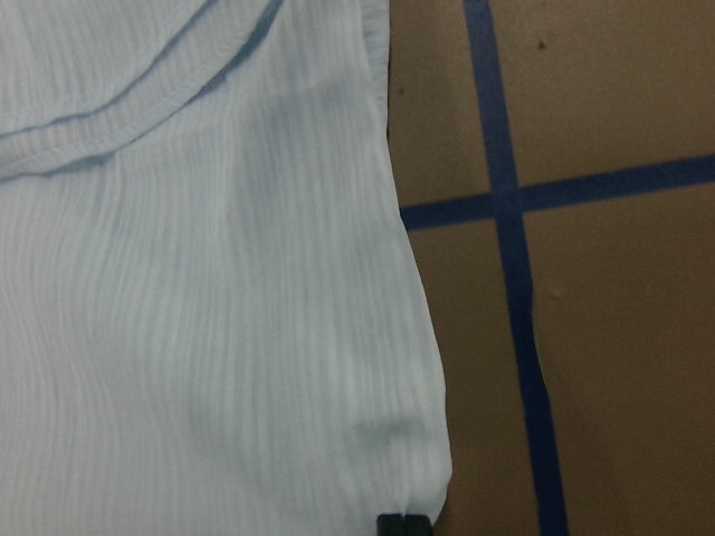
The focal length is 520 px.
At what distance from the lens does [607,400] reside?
0.182 m

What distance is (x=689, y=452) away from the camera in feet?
0.576

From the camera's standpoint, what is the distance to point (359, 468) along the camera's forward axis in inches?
7.37

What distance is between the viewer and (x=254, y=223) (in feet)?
0.690

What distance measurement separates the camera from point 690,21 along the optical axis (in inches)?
7.15

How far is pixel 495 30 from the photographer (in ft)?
0.649

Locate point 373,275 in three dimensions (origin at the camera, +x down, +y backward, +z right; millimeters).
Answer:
(3, -197, 6)

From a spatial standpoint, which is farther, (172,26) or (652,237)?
(172,26)

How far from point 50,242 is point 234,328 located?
98 millimetres

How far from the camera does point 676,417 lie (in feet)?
0.581

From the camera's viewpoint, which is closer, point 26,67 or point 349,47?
point 349,47

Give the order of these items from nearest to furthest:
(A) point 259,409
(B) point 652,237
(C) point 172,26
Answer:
(B) point 652,237 → (A) point 259,409 → (C) point 172,26

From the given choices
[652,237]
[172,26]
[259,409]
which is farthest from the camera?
[172,26]

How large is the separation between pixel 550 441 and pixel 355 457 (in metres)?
0.070

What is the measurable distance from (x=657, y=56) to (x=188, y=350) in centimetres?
20.9

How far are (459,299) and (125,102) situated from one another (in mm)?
172

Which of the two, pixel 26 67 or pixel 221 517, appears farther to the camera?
pixel 26 67

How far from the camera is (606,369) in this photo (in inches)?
7.21

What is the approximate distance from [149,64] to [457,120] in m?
0.140

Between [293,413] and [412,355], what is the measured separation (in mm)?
51

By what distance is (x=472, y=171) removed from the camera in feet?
0.647

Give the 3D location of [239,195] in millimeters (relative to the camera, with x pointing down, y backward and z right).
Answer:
(-29, -211, -49)

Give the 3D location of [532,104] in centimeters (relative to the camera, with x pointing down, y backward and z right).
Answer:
(-6.1, -19.3, 6.5)
